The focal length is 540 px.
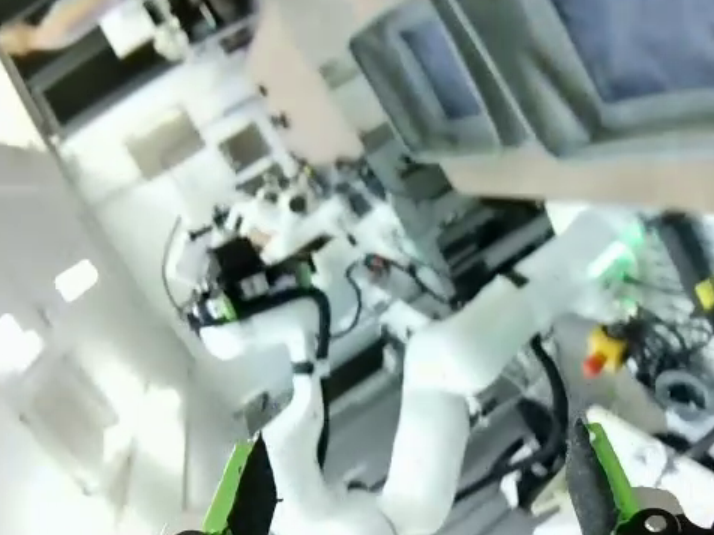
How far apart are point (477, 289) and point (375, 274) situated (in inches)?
17.29

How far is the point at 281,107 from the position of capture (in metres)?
2.40

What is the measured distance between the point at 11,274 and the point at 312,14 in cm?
270.6

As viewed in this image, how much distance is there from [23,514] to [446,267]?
2.00m

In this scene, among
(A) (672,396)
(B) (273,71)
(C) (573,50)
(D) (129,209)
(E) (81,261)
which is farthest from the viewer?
(D) (129,209)

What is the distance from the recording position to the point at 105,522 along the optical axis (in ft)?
7.59

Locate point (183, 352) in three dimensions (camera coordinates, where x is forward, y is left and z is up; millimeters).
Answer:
(5986, 1975, -947)

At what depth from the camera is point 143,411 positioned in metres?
3.79

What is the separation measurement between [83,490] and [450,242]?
6.968ft

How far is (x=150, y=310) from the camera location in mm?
5964

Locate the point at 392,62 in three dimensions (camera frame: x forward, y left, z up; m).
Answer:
(0.823, -0.052, 0.324)

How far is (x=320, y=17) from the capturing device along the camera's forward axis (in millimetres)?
1735

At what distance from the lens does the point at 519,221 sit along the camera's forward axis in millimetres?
2106

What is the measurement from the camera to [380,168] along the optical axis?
6.002ft

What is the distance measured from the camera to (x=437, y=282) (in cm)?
204.1

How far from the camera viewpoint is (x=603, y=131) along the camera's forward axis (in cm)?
49.4

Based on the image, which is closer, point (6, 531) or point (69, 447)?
point (6, 531)

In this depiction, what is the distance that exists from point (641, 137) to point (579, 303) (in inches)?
19.20

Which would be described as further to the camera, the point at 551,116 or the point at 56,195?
the point at 56,195

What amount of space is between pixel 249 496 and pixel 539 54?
1.663 feet

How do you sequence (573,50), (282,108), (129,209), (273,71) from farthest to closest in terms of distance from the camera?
(129,209), (282,108), (273,71), (573,50)

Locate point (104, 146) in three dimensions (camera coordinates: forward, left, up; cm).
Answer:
(564.7, 284.3, 138.9)

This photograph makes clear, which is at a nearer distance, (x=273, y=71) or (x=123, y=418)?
(x=273, y=71)
